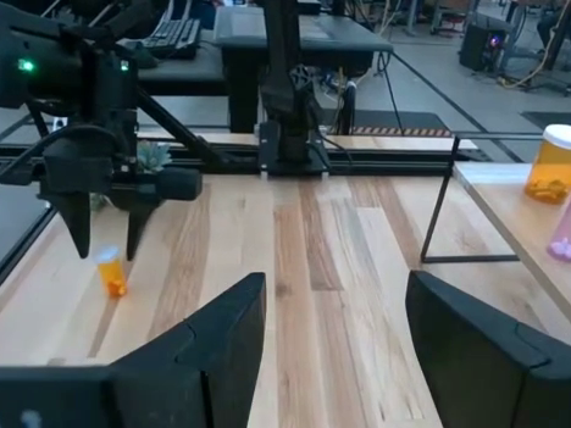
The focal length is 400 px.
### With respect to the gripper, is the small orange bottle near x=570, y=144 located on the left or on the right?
right

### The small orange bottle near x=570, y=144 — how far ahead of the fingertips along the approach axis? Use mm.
261 mm

